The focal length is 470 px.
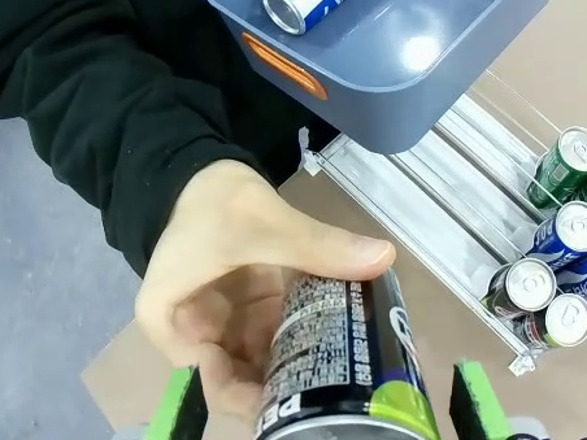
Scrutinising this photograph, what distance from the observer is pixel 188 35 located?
0.44 metres

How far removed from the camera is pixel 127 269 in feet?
5.23

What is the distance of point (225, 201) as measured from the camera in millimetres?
199

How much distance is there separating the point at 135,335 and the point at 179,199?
1.444ft

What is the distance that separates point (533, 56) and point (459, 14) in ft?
1.05

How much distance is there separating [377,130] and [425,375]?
1.106 feet

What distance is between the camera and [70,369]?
59.44 inches

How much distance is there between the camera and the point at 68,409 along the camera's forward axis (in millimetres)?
1464

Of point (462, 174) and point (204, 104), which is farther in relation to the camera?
point (462, 174)

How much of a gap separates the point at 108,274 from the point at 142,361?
3.684 feet

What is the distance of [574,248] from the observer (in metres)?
0.39

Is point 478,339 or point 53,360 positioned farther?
point 53,360

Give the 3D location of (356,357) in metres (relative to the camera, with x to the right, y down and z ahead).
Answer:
(0.016, 0.037, 0.120)

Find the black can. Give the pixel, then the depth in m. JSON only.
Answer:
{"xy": [347, 395], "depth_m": 0.105}

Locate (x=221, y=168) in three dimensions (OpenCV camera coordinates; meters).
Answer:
(-0.034, -0.024, 0.216)

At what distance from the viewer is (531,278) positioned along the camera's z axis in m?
0.41

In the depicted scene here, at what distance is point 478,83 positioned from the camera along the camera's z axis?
608mm

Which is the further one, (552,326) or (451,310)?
(451,310)
